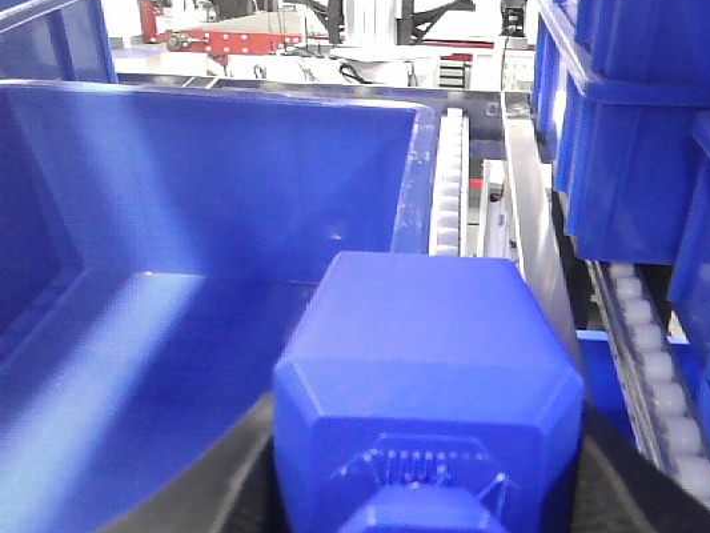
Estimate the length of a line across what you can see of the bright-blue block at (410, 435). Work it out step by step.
Actual size ~ 4.3 cm
Edge pixels: (275, 435), (580, 435)
Size in pixels = 580 - 275 = 305 px
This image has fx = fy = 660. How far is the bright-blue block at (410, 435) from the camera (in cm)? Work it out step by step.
Distance = focal length * actual size / size in pixels = 660 * 4.3 / 305 = 9.3 cm
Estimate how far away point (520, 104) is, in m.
0.984
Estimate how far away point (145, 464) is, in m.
0.428
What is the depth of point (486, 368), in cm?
9.1
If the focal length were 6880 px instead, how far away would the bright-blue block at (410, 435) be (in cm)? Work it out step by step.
Distance = focal length * actual size / size in pixels = 6880 * 4.3 / 305 = 97.0 cm
